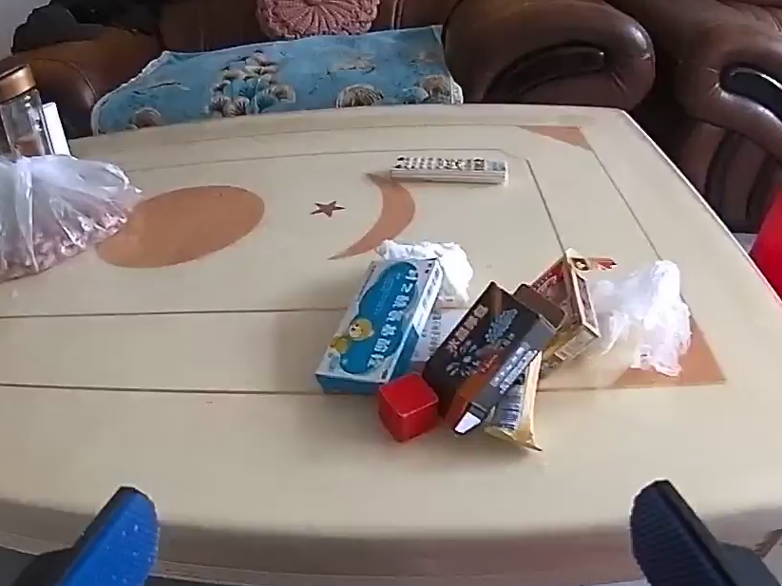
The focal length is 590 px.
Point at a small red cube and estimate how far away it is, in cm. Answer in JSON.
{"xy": [410, 407], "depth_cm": 36.6}
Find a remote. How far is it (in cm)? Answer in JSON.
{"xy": [450, 167], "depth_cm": 67.8}
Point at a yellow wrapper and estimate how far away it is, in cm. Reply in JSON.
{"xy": [517, 417], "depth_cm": 36.0}
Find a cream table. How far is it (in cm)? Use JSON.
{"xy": [227, 469], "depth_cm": 36.7}
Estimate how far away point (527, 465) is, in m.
0.361
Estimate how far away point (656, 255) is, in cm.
54.5
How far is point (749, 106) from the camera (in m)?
1.214
